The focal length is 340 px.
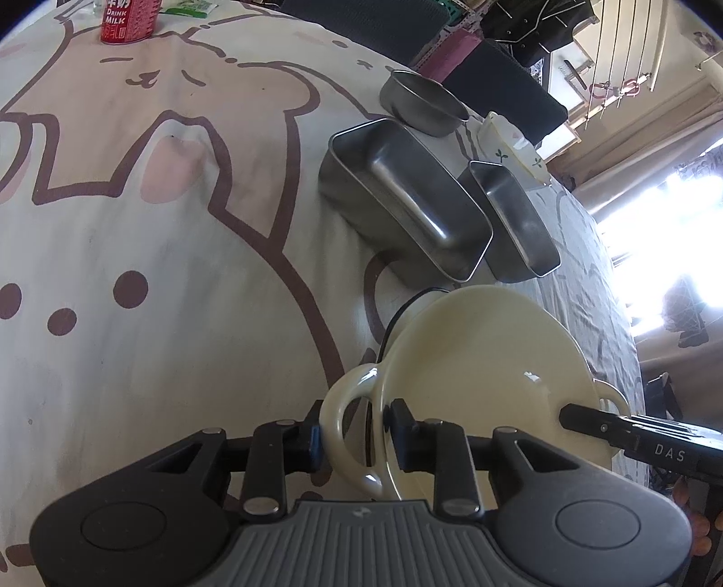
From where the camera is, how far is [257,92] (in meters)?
0.248

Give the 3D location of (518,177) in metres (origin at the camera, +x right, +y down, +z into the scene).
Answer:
(0.234, -0.226, 0.422)

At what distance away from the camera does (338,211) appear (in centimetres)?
24.5

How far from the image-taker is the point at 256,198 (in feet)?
0.700

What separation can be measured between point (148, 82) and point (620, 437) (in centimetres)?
45.4

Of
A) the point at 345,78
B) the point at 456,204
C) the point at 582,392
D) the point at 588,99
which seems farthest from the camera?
the point at 588,99

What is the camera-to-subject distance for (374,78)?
1.192ft

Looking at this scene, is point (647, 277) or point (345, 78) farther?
point (647, 277)

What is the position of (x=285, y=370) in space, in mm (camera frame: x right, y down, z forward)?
(-42, 23, 188)

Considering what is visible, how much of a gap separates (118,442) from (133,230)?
120 millimetres

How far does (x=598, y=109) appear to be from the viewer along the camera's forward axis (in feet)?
5.023

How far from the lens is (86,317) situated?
0.136m

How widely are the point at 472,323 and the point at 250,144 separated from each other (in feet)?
0.690

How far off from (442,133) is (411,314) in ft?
1.004

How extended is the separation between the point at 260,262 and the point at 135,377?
0.101 m

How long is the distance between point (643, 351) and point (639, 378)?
1.829 meters

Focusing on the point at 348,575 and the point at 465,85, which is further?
the point at 465,85

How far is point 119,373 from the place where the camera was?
0.458ft

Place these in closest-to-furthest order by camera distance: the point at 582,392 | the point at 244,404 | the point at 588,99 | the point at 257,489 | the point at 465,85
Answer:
1. the point at 257,489
2. the point at 244,404
3. the point at 582,392
4. the point at 465,85
5. the point at 588,99

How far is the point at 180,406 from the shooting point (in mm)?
152

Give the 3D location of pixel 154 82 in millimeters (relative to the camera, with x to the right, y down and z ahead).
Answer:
(-179, -216, 193)

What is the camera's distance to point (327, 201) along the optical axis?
0.243m

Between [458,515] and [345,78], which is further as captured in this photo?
[345,78]
